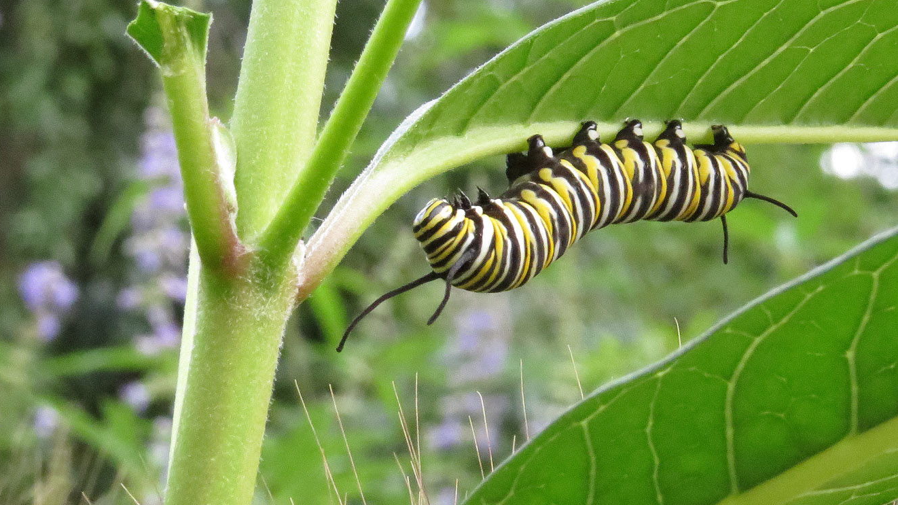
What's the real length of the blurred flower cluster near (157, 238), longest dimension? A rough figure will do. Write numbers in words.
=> Ten centimetres.
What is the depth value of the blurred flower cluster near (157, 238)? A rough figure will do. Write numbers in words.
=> Sixty-four centimetres.
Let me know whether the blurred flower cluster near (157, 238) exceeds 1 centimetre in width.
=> Yes.
